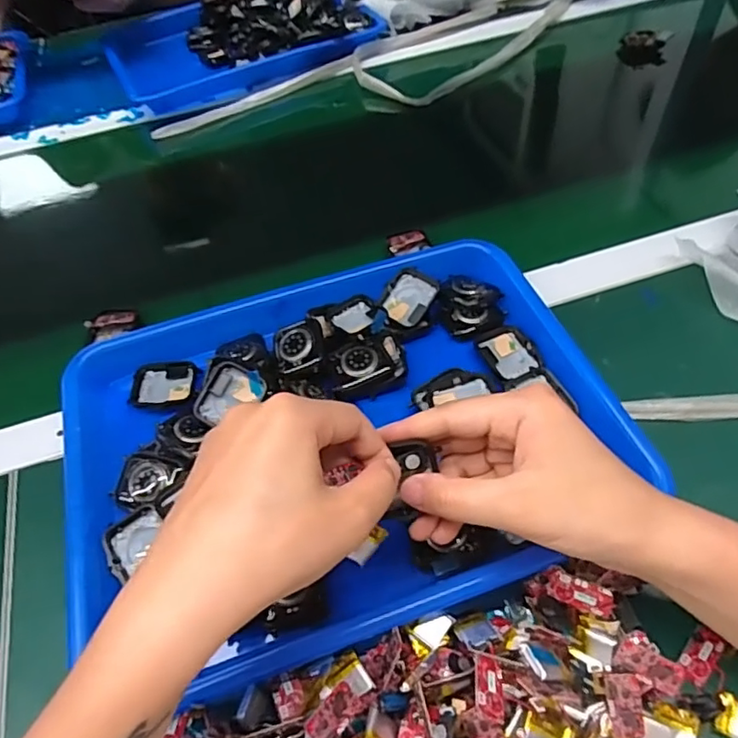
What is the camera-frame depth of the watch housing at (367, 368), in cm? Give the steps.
Edges: (329, 373), (405, 359)
Physical span across the view ~ 5.2 cm
Span in the image = sqrt((405 - 329)**2 + (373 - 359)**2) = 77 px
Focal length ~ 570 px
Distance from the camera = focal length * physical span / span in the image = 570 * 5.2 / 77 = 38.5 cm
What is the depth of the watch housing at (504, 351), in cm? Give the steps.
Edges: (496, 330), (521, 378)
Physical span across the view ~ 3.7 cm
Span in the image = sqrt((521 - 496)**2 + (378 - 330)**2) = 54 px
Distance from the camera = focal length * physical span / span in the image = 570 * 3.7 / 54 = 39.1 cm
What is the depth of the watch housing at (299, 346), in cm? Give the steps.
Edges: (307, 318), (307, 373)
Physical span across the view ~ 3.8 cm
Span in the image = 373 - 318 = 55 px
Distance from the camera = focal length * physical span / span in the image = 570 * 3.8 / 55 = 39.4 cm
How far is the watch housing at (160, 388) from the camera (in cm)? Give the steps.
Edges: (131, 388), (195, 383)
Physical span across the view ~ 4.5 cm
Span in the image = sqrt((195 - 131)**2 + (388 - 383)**2) = 64 px
Distance from the camera = focal length * physical span / span in the image = 570 * 4.5 / 64 = 40.1 cm
